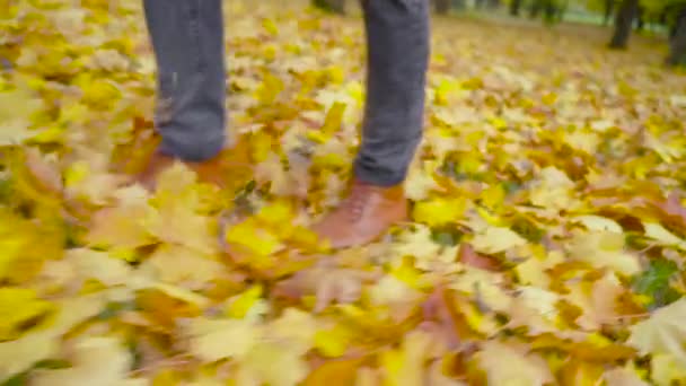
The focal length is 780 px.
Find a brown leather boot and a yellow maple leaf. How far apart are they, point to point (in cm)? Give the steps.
Brown leather boot: at (363, 215), depth ≈ 178.8 cm
Yellow maple leaf: at (604, 252), depth ≈ 178.2 cm
Gap across the image ≈ 55.6 cm
Depth gap = 178.8 - 178.2 = 0.6 cm
Total distance = √(gap across the image² + depth gap²) = √(55.6² + 0.6²) = 55.6 cm
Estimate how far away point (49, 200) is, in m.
1.597
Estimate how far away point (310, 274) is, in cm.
152.9
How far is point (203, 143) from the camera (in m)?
1.821
